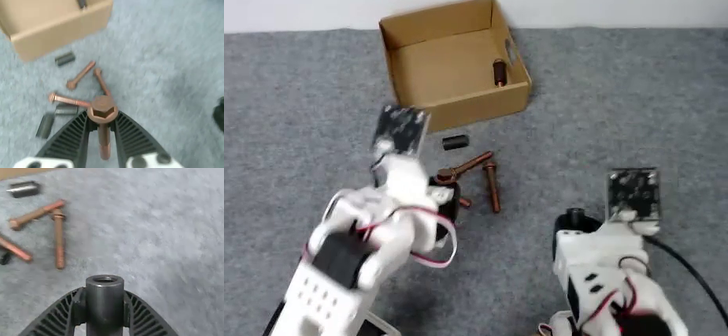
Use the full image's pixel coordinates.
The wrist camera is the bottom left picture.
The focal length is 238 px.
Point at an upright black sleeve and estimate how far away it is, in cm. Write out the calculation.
Pixel: (104, 327)
Edge pixels: (85, 314), (123, 314)
Apparent size = 123 - 85 = 38 px
Actual size ≈ 1.9 cm
Distance = focal length · actual size / apparent size = 238 · 1.9 / 38 = 11.9 cm
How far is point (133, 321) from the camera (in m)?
0.106
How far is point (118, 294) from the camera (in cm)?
11.9
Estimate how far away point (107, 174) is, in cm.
33.4
